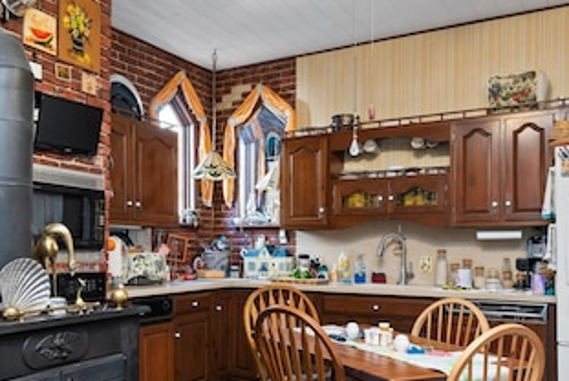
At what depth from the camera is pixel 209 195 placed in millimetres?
5258

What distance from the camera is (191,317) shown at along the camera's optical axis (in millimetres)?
4038

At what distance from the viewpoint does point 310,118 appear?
523 centimetres

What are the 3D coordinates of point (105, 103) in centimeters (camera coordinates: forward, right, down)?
(346, -113, -53)

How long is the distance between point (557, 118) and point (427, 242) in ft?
4.16

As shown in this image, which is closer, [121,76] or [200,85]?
[121,76]

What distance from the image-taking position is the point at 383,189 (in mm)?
4615

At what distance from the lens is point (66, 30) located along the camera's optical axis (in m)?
3.21

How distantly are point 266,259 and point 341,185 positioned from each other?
891 millimetres

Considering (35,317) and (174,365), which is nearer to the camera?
(35,317)

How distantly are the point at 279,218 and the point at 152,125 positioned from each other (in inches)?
56.9

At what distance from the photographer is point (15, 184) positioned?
204cm

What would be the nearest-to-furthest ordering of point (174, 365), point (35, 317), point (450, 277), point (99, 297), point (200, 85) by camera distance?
1. point (35, 317)
2. point (99, 297)
3. point (174, 365)
4. point (450, 277)
5. point (200, 85)

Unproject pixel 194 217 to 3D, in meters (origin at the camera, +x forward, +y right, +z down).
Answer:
(5.12, -0.84, 0.25)

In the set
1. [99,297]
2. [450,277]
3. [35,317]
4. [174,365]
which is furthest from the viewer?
[450,277]

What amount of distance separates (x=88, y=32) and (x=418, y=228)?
114 inches

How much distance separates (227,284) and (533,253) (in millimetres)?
2261

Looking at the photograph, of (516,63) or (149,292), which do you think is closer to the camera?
(149,292)

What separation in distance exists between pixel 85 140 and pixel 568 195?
2829mm

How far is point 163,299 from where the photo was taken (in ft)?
12.2

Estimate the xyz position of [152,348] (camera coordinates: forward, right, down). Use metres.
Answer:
(3.57, -0.88, 1.05)

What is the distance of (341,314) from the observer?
4.22 meters

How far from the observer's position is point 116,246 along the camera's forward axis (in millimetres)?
3652
